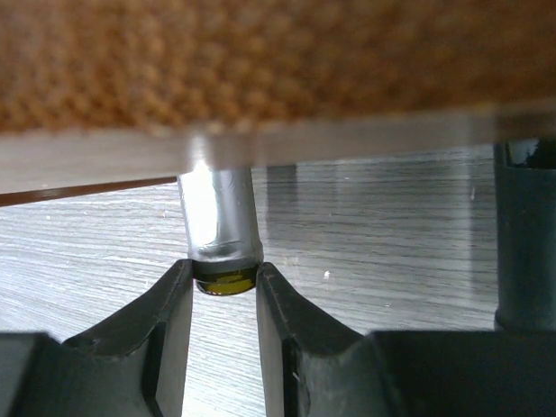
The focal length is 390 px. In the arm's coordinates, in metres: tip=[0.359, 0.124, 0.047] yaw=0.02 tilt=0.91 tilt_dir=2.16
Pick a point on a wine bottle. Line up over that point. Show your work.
Wine bottle: pixel (218, 216)
Where the gripper would land: (222, 268)
Gap right in the image ≈ 0.008 m
Gap up in the image ≈ 0.023 m
Image right, in the arm's axes = (cos(yaw), sin(yaw)) = (cos(0.02), sin(0.02)) = (1.000, 0.020)
Image up, in the arm's axes = (-sin(yaw), cos(yaw)) = (-0.020, 1.000)
Move = gap right × image right + gap up × image up = 0.008 × (1.000, 0.020) + 0.023 × (-0.020, 1.000) = (0.008, 0.023) m
Goal = tip + move = (0.359, 0.124) + (0.008, 0.023) = (0.367, 0.147) m
Length of the move = √(0.008² + 0.023²) = 0.024 m
Lined up before the move (within 0.02 m)? 0.024 ≥ 0.02, so no
